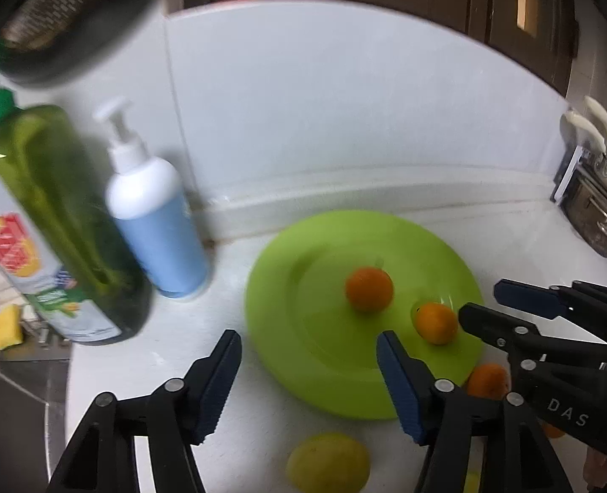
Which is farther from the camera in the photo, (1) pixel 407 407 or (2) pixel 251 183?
(2) pixel 251 183

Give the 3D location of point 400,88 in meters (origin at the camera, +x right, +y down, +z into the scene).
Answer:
(0.100, -0.168, 0.223)

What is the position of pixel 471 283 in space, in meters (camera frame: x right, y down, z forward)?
(0.167, 0.034, 0.216)

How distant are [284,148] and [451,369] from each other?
0.251 metres

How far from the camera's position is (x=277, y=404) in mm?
165

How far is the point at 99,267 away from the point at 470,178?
1.472ft

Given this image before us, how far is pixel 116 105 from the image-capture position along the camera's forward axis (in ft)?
0.356

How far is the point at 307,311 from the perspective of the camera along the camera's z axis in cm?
21.6

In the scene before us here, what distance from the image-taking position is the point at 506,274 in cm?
24.9

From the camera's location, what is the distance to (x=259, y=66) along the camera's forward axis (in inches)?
7.27

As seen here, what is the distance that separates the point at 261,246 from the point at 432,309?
18.6 cm

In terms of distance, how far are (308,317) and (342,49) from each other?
0.245 metres

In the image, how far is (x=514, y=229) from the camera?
0.313 m

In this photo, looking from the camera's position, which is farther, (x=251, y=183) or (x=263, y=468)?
(x=251, y=183)

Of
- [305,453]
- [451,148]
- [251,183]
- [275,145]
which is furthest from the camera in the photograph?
[451,148]

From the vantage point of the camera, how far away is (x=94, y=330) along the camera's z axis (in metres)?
0.165

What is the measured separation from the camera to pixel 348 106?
231 mm
